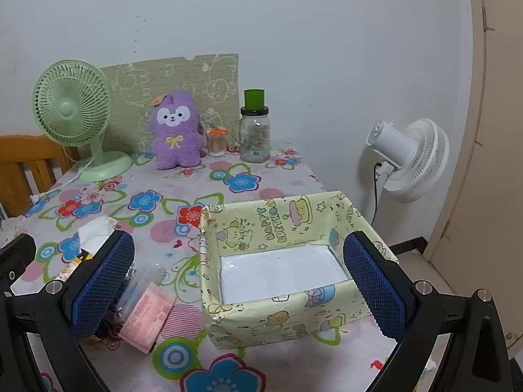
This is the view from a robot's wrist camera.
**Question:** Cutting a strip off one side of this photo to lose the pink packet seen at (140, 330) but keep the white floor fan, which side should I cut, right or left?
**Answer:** left

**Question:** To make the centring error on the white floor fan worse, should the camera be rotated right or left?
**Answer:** left

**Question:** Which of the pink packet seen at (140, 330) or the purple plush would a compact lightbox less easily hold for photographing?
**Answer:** the purple plush

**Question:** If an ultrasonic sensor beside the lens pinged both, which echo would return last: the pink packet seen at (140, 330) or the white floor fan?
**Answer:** the white floor fan

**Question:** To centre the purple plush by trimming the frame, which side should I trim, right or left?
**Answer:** right

